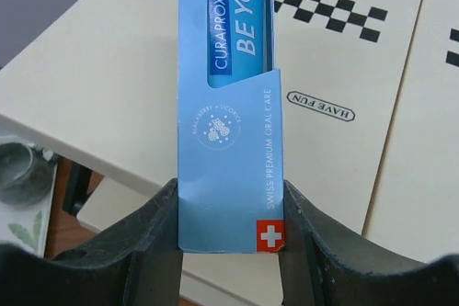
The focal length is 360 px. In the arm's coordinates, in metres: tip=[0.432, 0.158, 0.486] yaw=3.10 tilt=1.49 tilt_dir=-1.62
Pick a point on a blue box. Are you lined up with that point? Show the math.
Blue box: pixel (230, 107)
Spot straight below the gripper: (231, 186)
Offset right in the image ≈ 0.000 m
Offset up in the image ≈ 0.011 m
Image right, in the arm's axes = (cos(yaw), sin(yaw)) = (cos(3.10), sin(3.10)) = (-0.999, 0.042)
Image up, in the arm's axes = (-sin(yaw), cos(yaw)) = (-0.042, -0.999)
Move = offset right × image right + offset up × image up = 0.000 × (-0.999, 0.042) + 0.011 × (-0.042, -0.999) = (0.000, -0.011) m
Target = tip + move = (0.432, 0.158) + (0.000, -0.011) = (0.432, 0.147) m
Length of the move = √(0.000² + (-0.011)²) = 0.011 m
Lined up (within 0.02 m)? 0.011 < 0.02, so yes
